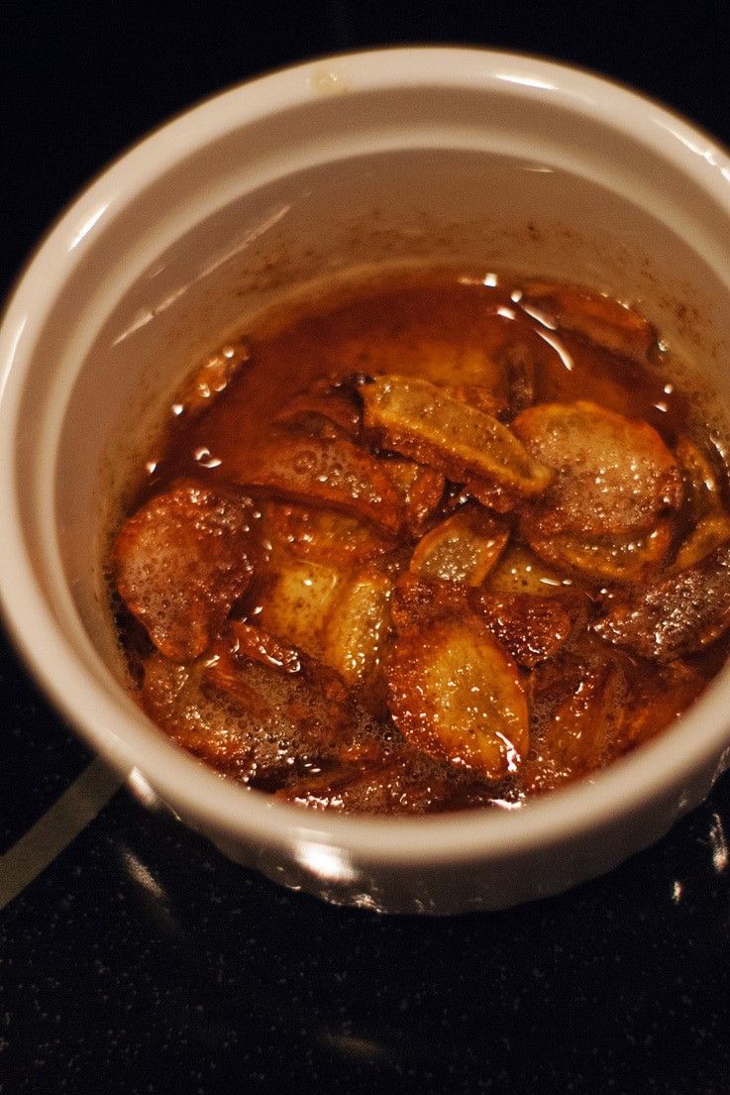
The distance from the camera to the thin slice of vegetable at (256, 710) is 18.8 centimeters.
The z-distance from the camera to the spot at (195, 235) is 19.2 centimeters.
The spot at (650, 360) has a depth from the camera of 20.7 centimeters.
distance from the thin slice of vegetable at (256, 710) to the spot at (231, 200) is roughly 5.6 centimeters
From the spot at (195, 235) to the spot at (650, 360) it is 5.6 centimeters.
In this image, the depth of the spot at (287, 557) is roughly 19.8 centimeters.
